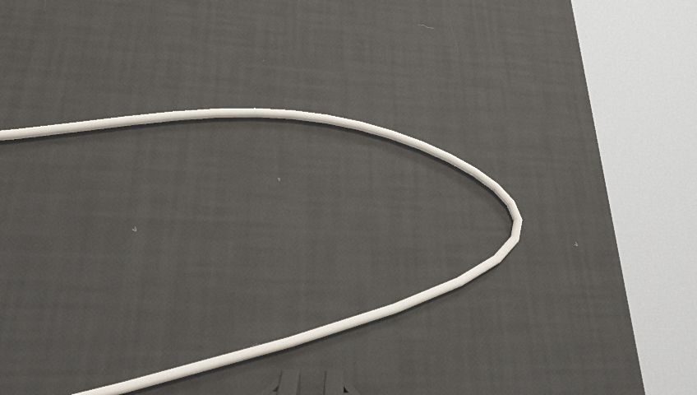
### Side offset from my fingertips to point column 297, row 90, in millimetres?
9 mm left

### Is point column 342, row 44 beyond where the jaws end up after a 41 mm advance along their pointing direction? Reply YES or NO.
YES

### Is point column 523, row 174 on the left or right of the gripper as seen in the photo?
right

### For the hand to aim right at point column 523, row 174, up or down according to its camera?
up

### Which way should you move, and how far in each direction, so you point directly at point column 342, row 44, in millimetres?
10 mm right, then 120 mm up

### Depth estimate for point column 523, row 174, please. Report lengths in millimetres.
around 224 mm

